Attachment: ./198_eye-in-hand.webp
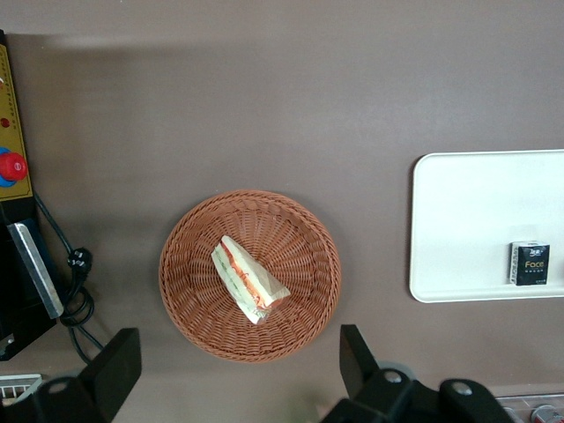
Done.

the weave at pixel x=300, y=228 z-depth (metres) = 0.573
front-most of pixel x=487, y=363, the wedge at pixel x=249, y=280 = wedge at pixel x=249, y=280
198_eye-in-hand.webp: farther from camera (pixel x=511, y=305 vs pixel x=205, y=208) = pixel x=511, y=305
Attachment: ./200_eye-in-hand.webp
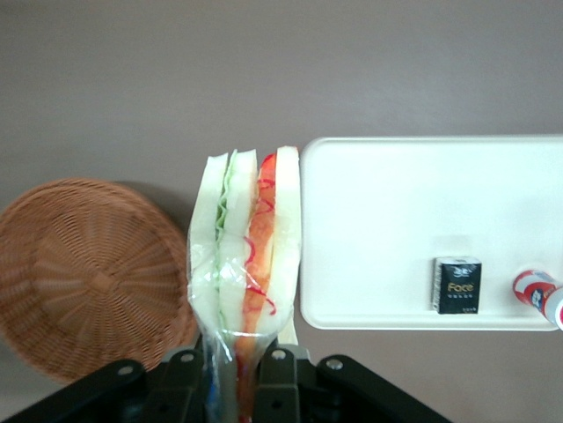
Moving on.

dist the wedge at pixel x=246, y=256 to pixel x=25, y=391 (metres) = 0.616
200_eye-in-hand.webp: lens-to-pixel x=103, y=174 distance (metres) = 0.468
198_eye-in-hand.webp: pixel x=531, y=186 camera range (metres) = 0.590
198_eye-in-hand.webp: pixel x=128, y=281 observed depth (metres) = 0.606
